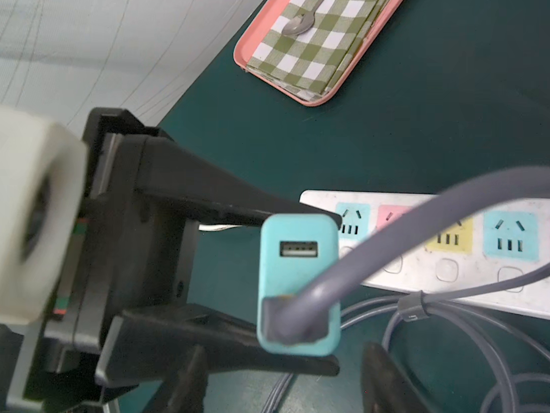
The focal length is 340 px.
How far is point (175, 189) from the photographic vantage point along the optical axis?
120mm

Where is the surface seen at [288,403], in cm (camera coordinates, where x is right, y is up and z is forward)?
(1.2, -17.0, 33.2)

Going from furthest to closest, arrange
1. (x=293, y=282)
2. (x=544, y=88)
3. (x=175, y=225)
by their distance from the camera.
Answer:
(x=544, y=88)
(x=175, y=225)
(x=293, y=282)

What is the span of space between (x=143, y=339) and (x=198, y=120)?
0.477 metres

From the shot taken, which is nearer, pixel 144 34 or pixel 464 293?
pixel 464 293

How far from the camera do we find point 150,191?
0.396 feet

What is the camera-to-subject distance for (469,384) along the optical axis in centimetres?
26.7

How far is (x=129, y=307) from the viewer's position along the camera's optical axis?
118mm

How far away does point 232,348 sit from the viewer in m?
0.122

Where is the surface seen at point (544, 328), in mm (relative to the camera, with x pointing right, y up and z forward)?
(199, -83, 256)

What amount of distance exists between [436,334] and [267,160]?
26.2 centimetres

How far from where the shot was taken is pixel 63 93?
56.6cm

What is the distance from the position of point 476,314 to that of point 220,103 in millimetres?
430

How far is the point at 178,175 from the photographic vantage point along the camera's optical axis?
0.122m

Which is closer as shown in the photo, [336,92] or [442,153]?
[442,153]

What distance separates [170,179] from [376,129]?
30.6cm

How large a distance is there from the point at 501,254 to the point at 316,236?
220 mm

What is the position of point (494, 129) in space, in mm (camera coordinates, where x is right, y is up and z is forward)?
(208, 69, 315)

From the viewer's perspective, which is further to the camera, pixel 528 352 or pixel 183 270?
pixel 528 352

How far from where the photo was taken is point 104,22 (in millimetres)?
518

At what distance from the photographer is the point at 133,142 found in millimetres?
124

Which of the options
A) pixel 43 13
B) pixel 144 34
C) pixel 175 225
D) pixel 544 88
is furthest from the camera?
pixel 144 34

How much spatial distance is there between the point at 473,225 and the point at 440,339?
9.1 centimetres
